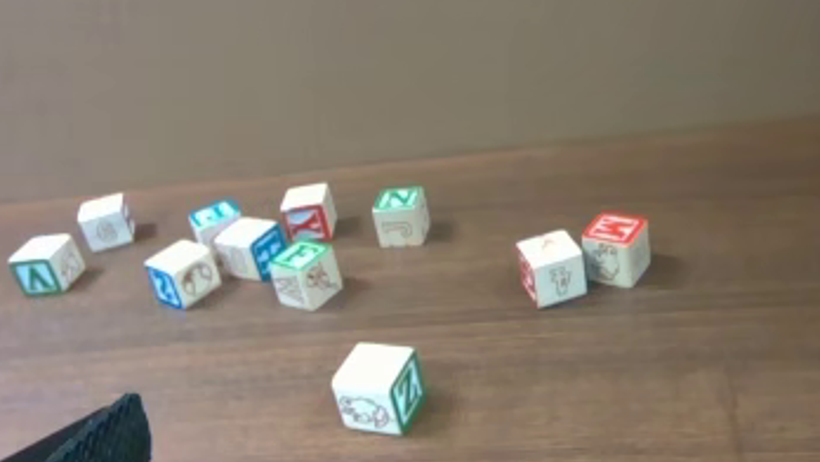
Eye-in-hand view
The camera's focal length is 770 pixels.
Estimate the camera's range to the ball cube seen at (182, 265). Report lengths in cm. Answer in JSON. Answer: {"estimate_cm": 47.6}
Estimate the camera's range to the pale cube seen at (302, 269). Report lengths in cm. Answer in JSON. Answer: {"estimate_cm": 45.1}
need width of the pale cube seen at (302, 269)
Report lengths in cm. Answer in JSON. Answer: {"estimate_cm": 3.9}
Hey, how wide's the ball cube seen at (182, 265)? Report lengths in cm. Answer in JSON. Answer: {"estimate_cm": 4.0}
